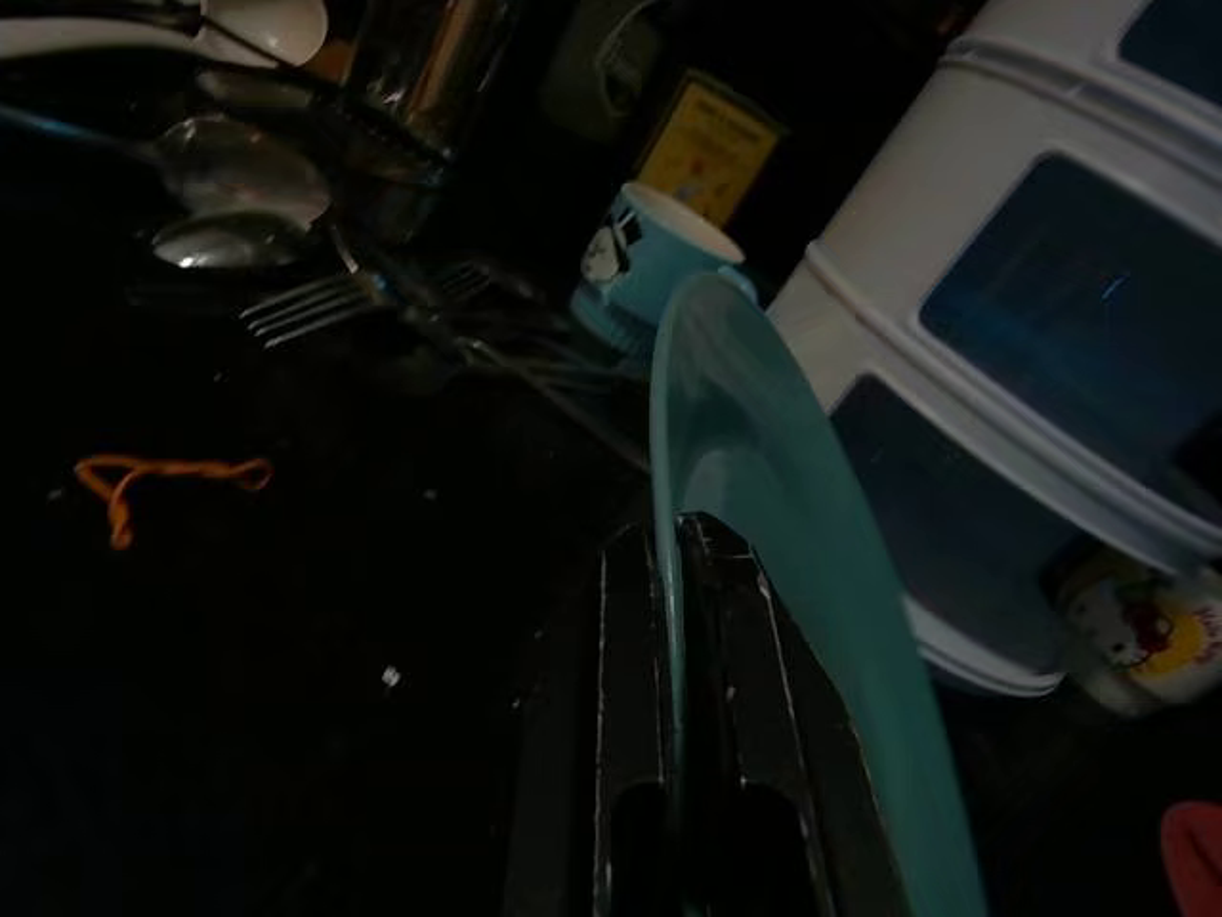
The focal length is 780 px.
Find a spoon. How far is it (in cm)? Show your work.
Pixel: (249, 237)
Edges: (153, 240), (304, 240)
Span in pixels = 304 - 153 = 151 px
True span ≈ 6.6 cm
Depth = focal length * true span / span in pixels = 780 * 6.6 / 151 = 34.1 cm
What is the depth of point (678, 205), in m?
0.521
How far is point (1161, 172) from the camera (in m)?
0.281
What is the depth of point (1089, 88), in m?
0.287
